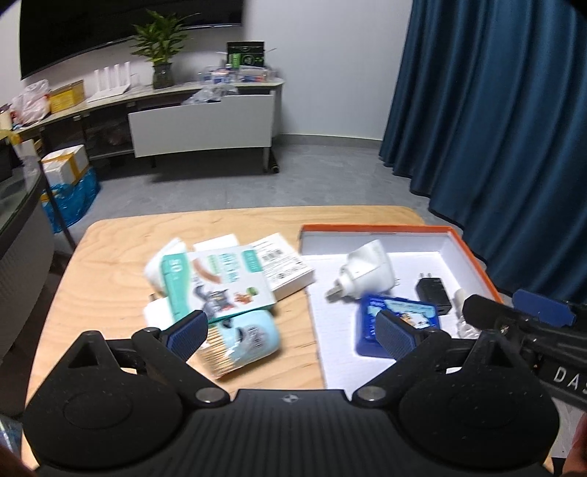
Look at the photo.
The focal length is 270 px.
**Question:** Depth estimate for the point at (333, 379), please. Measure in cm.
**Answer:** It's roughly 23.7 centimetres from the lens.

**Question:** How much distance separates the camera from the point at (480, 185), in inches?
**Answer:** It's roughly 37.8 inches from the lens.

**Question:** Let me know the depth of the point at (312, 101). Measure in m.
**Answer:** Roughly 1.452 metres.

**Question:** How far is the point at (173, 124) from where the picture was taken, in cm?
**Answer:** Its depth is about 94.9 centimetres.

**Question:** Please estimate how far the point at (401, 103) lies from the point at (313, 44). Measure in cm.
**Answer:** Roughly 59.1 centimetres.

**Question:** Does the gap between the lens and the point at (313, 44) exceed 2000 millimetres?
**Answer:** no

